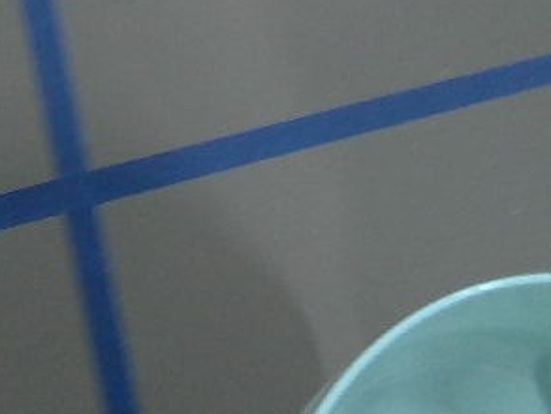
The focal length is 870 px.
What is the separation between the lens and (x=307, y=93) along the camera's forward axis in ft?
0.92

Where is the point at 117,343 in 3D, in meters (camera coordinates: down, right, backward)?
(0.040, -0.047, -0.258)

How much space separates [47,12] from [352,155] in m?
0.11

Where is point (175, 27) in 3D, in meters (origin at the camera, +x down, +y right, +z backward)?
(-0.056, -0.031, -0.268)

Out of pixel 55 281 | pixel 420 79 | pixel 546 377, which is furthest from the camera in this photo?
pixel 420 79

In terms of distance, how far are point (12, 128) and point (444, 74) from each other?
5.59 inches

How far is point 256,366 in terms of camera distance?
270 mm

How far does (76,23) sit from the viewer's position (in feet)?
0.85

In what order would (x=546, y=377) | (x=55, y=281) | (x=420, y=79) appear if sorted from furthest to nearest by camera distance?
(x=420, y=79) > (x=55, y=281) > (x=546, y=377)

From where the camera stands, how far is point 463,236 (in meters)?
0.29

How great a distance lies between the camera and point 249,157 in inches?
10.74

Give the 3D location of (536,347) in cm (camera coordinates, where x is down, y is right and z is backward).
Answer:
(3.3, 6.1, -21.6)

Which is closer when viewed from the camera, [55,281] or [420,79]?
[55,281]

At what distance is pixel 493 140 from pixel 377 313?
7.1 centimetres

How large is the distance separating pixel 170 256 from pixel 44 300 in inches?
1.55

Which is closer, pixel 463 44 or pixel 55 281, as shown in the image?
pixel 55 281

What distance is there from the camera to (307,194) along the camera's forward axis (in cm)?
27.8

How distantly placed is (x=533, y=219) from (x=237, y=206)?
0.334 feet

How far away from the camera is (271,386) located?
27.1cm

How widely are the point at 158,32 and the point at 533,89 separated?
130 mm

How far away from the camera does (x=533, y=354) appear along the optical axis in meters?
0.22

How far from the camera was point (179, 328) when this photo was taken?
0.865ft

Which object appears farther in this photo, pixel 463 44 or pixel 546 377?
pixel 463 44
